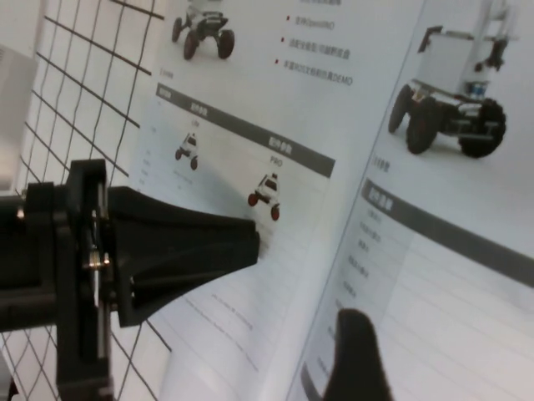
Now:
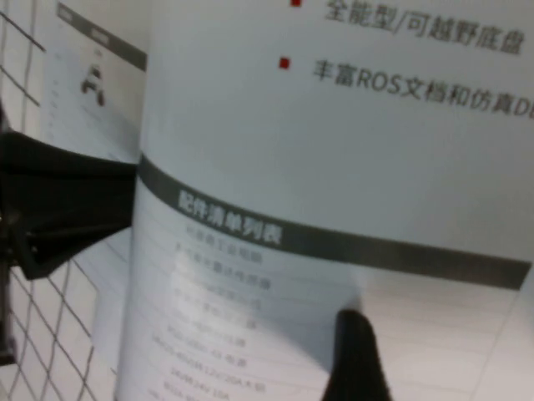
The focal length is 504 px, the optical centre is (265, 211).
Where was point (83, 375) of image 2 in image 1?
out of view
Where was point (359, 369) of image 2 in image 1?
on the gripper
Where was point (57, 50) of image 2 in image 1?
[154, 124]
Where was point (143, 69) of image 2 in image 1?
[241, 134]
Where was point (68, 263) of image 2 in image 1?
[142, 324]
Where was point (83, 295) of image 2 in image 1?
[155, 356]
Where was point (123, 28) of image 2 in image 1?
[223, 100]
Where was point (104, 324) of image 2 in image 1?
[175, 386]
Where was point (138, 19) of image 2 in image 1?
[238, 92]
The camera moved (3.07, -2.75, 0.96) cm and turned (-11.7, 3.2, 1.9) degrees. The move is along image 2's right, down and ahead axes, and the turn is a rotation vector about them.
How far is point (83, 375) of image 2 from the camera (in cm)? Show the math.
Same point in image 1: out of view, so can't triangulate
Estimated depth ≈ 36.2 cm
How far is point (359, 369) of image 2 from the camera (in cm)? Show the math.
Same point in image 1: it moves with the camera, so can't triangulate
Estimated depth ≈ 8.9 cm
